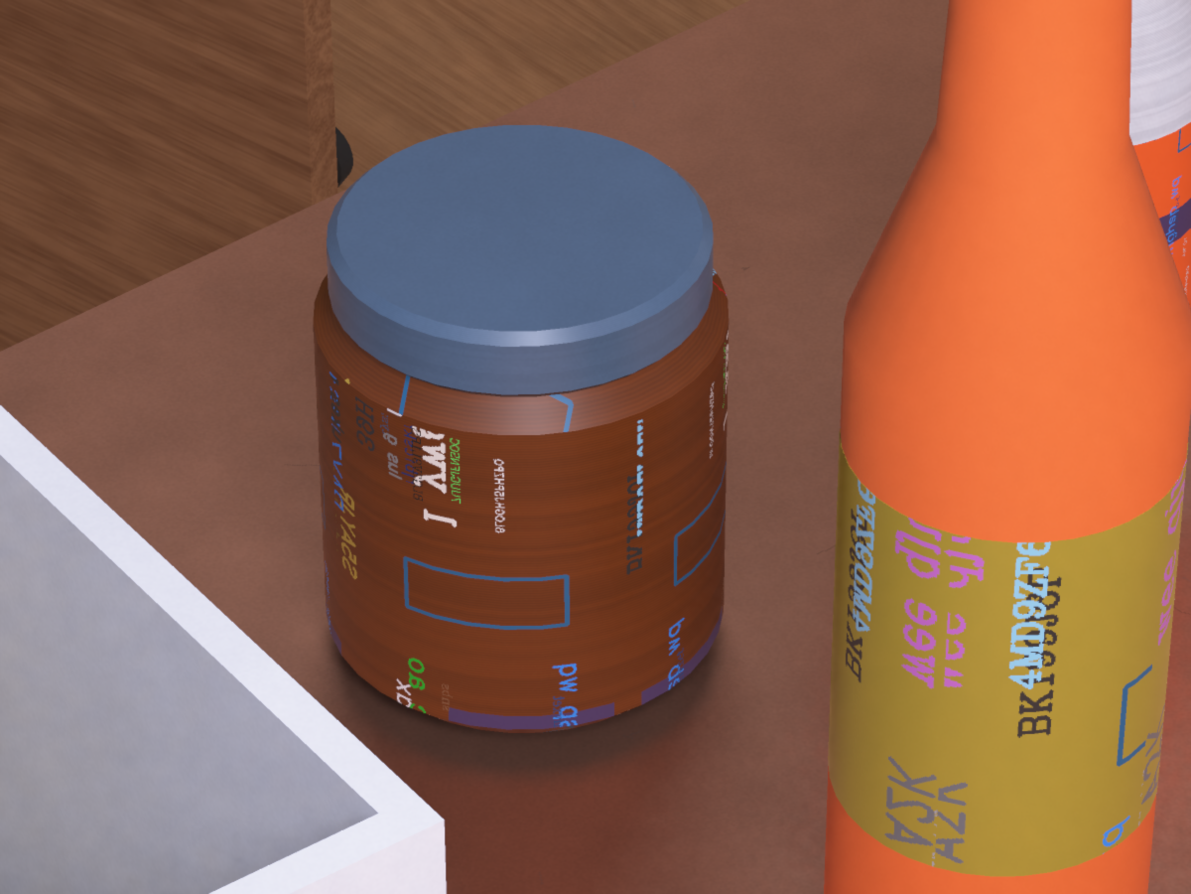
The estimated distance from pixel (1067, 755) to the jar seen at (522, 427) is 5 inches.
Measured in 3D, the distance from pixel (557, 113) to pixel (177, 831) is 19 inches.
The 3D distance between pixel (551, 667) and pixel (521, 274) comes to 3 inches.
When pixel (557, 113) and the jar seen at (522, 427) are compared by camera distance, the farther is pixel (557, 113).
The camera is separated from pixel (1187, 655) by 38 inches.
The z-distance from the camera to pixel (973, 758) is 33 inches.
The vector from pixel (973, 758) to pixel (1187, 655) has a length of 5 inches.
